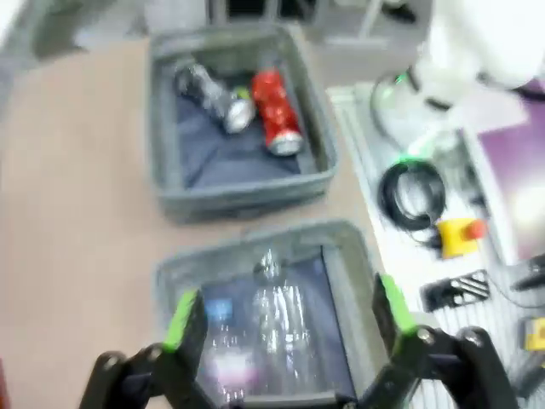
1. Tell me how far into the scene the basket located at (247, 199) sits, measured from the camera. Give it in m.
The camera is 0.353 m from the basket located at (247, 199).
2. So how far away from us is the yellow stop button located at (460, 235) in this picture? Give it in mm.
Around 529 mm.
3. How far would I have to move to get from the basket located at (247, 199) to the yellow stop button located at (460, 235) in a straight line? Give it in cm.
43.8 cm
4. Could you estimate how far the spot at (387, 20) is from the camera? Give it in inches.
I'd estimate 68.5 in.
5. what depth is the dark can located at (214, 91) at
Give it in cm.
Approximately 42.7 cm.
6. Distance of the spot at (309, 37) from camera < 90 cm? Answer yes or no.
No
